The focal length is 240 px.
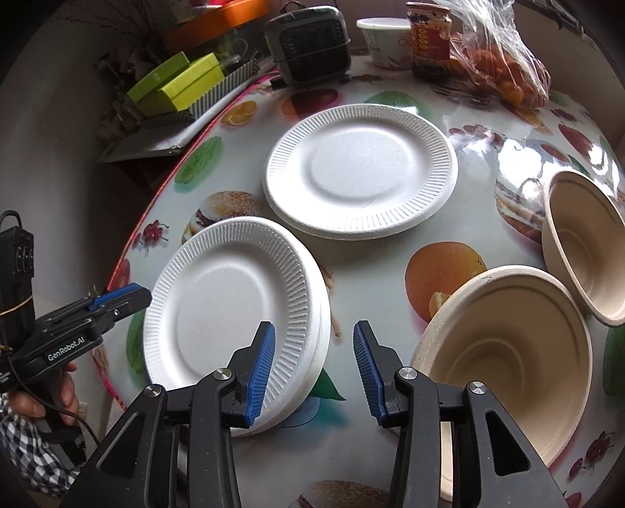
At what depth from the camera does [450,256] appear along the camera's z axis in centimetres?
15.3

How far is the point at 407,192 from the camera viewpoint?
176 mm

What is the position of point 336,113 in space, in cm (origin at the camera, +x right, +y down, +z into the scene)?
(2.7, -17.0, 22.8)

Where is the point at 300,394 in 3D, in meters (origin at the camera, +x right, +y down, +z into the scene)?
(-0.007, 0.076, 0.129)

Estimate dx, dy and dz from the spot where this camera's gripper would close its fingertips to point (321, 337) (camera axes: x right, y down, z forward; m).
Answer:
(0.005, 0.006, 0.010)

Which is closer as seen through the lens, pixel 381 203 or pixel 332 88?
pixel 381 203

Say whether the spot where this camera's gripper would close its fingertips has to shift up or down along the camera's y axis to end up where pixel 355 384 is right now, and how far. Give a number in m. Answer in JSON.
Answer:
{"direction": "down", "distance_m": 0.039}

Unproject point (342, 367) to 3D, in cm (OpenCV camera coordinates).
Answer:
(2.0, 6.5, 14.5)

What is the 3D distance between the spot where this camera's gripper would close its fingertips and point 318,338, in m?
0.009

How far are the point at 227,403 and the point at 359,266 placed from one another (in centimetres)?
12.9

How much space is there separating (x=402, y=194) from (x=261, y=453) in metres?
0.225

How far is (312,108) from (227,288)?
0.839ft

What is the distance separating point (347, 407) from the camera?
13.4 centimetres

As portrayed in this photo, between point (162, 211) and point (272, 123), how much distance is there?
0.620 ft

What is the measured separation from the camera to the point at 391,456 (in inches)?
4.39

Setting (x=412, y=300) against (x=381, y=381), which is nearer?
(x=381, y=381)

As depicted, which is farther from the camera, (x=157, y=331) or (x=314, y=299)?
(x=157, y=331)

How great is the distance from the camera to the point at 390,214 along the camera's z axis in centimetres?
16.5

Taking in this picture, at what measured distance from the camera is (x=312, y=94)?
292 mm

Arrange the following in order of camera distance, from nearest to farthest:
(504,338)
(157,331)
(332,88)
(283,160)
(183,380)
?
(504,338)
(183,380)
(157,331)
(283,160)
(332,88)

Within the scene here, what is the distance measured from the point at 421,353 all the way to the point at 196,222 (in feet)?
0.797

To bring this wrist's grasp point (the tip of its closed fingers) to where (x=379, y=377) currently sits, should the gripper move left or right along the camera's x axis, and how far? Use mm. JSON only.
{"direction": "right", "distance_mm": 23}

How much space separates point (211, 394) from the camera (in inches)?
2.55

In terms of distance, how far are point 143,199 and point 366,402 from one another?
3.916 ft

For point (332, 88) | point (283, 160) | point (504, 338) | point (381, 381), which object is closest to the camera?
point (381, 381)

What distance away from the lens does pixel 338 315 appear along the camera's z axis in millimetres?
159

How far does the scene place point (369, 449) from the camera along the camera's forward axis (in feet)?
0.386
